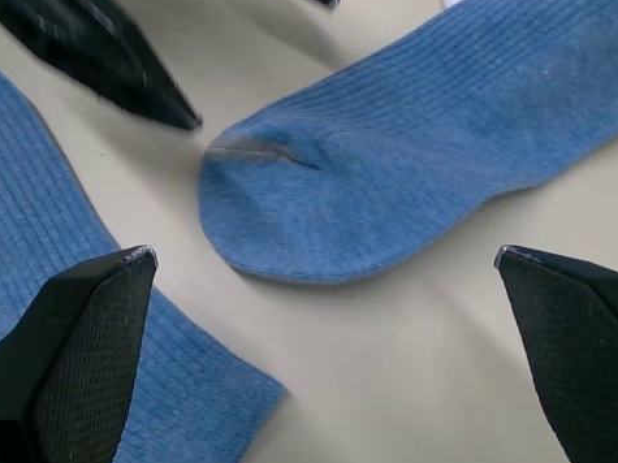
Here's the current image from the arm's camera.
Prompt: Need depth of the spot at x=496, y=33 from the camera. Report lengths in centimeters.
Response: ~18.9 centimeters

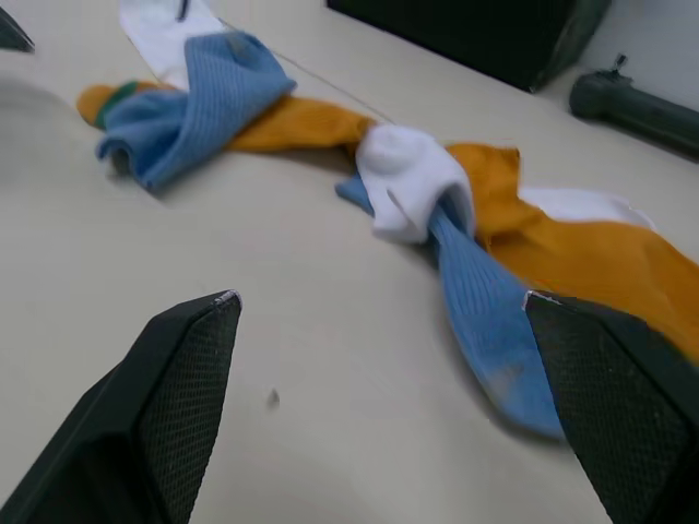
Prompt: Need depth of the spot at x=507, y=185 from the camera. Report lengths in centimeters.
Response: ~25.4 centimeters

